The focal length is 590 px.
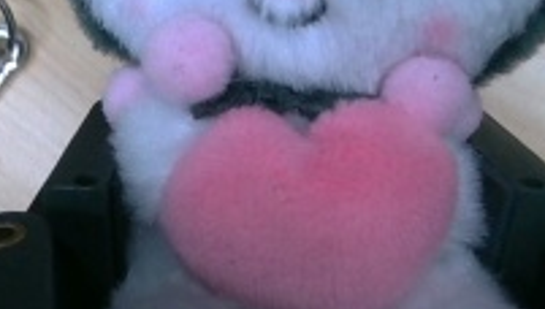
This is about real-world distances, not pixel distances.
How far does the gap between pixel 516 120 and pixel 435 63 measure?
6.21 inches

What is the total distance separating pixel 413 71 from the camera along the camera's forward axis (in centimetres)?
7.6

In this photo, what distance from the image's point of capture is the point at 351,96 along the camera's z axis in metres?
0.078

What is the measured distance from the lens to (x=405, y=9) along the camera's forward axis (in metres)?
0.074

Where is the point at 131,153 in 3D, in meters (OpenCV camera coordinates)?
(-0.019, 0.000, 0.080)

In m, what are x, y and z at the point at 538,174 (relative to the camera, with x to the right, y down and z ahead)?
(0.035, 0.003, 0.081)

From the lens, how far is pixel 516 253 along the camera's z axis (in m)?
0.080

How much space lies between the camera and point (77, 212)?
74 mm

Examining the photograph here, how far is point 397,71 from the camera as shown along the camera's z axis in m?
0.077

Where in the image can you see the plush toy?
[296, 126]

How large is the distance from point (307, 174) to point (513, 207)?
2.8 cm

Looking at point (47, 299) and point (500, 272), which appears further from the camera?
point (500, 272)

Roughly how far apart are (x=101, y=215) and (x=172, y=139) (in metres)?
0.013

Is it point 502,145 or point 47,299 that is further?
point 502,145

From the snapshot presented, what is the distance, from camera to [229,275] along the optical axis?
0.233 feet

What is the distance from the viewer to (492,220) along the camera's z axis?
0.082 meters
